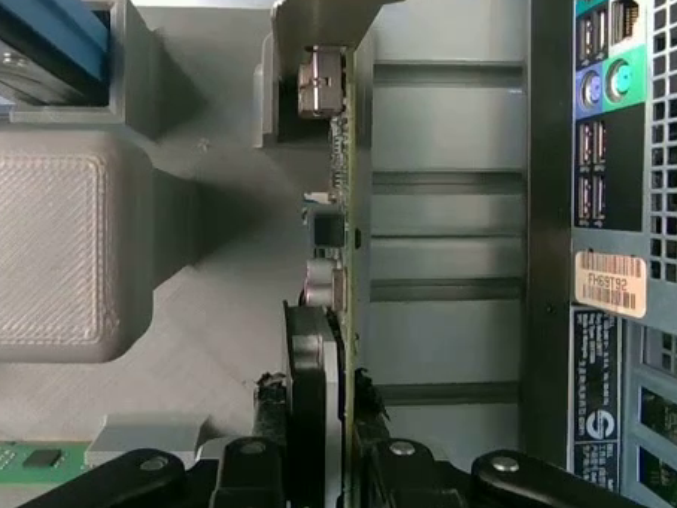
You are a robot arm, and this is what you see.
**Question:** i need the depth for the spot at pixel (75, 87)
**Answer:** 14.6 cm

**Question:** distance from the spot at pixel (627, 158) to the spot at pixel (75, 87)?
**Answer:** 15.9 cm

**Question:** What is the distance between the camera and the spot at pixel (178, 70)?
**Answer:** 20.3 cm

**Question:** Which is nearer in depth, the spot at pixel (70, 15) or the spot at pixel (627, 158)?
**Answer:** the spot at pixel (70, 15)

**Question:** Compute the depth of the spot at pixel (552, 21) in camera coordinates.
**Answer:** 20.4 cm

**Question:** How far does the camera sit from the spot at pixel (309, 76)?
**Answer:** 14.1 cm

